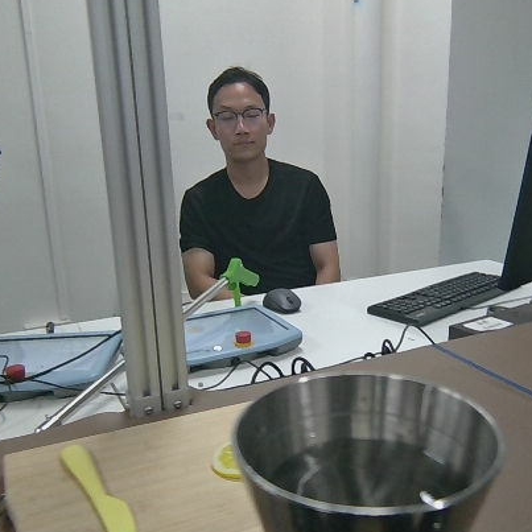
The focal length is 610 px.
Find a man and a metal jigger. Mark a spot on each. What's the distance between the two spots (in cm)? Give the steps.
Man: pixel (262, 211), depth ≈ 182.7 cm
Metal jigger: pixel (370, 470), depth ≈ 13.8 cm
Gap in the image plane ≈ 34.1 cm
Depth gap = 182.7 − 13.8 = 168.9 cm
Straight-line distance = √(gap in the image plane² + depth gap²) = √(34.1² + 168.9²) = 172.3 cm
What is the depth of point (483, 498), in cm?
10.7
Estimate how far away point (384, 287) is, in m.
1.553
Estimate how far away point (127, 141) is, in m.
0.584
